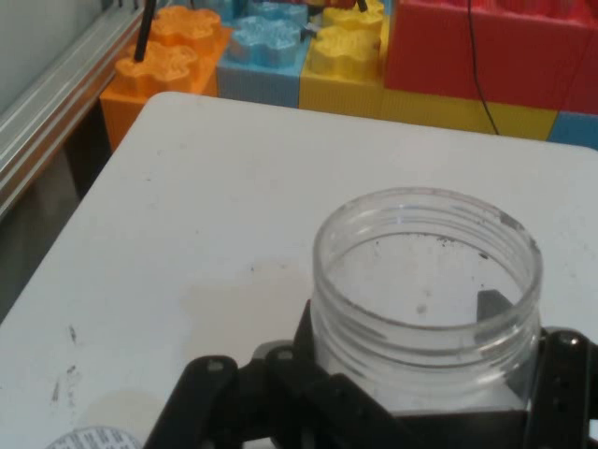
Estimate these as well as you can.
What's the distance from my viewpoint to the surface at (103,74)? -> Roughly 0.884m
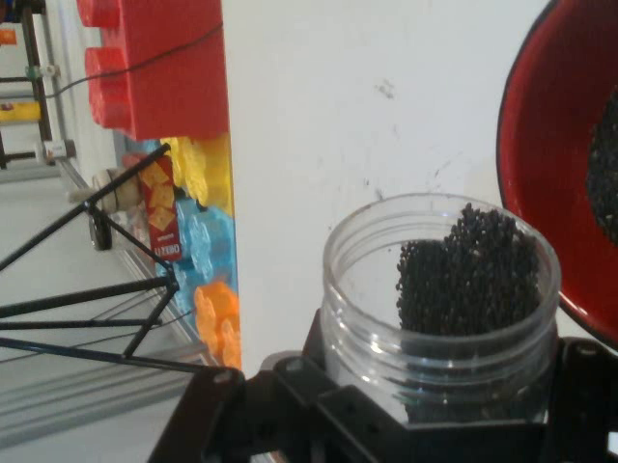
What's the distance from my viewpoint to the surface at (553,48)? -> Roughly 0.238m
